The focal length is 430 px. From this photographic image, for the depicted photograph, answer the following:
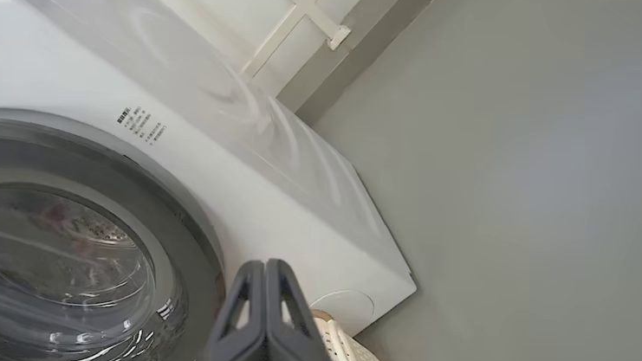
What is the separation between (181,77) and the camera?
0.572 meters

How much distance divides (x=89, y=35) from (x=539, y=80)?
732 mm

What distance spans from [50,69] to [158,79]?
0.122 m

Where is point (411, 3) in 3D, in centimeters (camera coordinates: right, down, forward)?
(25.1, -50.7, 136.4)

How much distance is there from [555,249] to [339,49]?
1054 mm

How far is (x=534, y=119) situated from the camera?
788 millimetres

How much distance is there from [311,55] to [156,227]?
1.134 m

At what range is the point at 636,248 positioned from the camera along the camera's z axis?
0.527 meters

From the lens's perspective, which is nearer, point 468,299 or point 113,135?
point 113,135

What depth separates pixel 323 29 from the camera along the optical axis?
4.713 ft

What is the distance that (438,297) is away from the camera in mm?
692

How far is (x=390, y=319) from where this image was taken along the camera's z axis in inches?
28.87

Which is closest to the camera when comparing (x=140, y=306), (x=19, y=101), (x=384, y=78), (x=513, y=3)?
(x=19, y=101)

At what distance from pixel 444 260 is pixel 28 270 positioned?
63.9cm

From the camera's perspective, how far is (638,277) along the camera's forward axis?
0.505 meters

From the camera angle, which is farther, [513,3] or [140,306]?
[513,3]

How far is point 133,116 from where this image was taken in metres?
0.459

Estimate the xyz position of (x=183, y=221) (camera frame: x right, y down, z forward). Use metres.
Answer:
(-0.157, 0.045, 0.470)

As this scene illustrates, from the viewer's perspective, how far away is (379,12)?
4.662 feet

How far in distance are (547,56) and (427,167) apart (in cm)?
27.6

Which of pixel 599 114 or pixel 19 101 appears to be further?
pixel 599 114

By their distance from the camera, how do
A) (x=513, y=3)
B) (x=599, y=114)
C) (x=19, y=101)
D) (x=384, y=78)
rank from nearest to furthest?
(x=19, y=101) < (x=599, y=114) < (x=513, y=3) < (x=384, y=78)

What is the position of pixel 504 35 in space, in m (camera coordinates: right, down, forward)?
(0.377, -0.298, 1.005)
